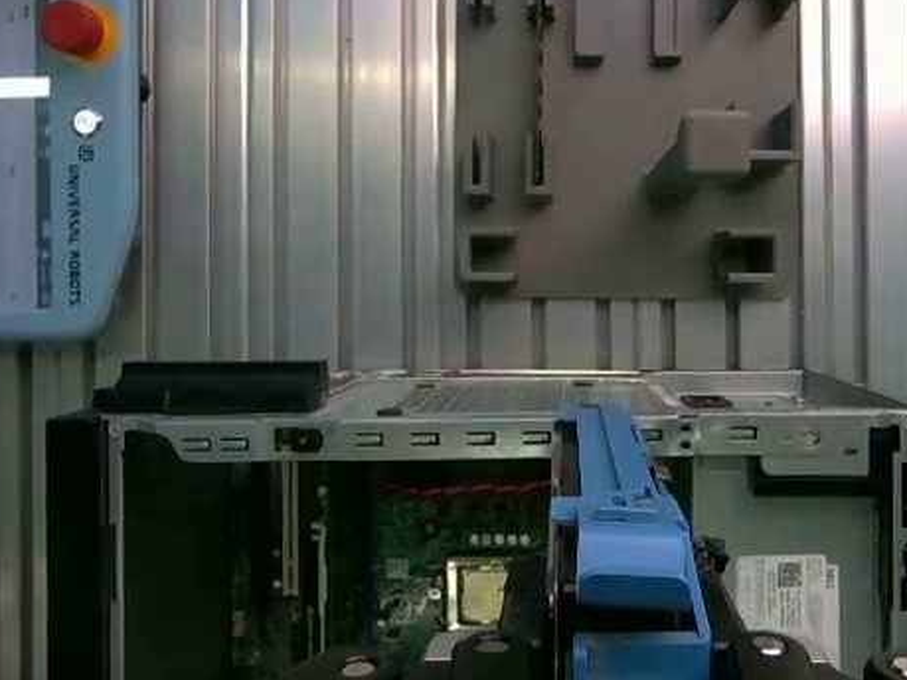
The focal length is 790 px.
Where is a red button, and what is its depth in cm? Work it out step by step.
Pixel: (74, 26)
Edges: (64, 53), (81, 2)
Apparent size = sqrt((81 - 64)^2 + (53 - 2)^2) = 54 px
Physical size ≈ 2.9 cm
Distance from the camera = focal length * physical size / apparent size = 790 * 2.9 / 54 = 42.4 cm
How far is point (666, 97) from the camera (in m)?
0.470
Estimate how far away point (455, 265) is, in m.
0.475
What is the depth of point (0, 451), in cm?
47.7
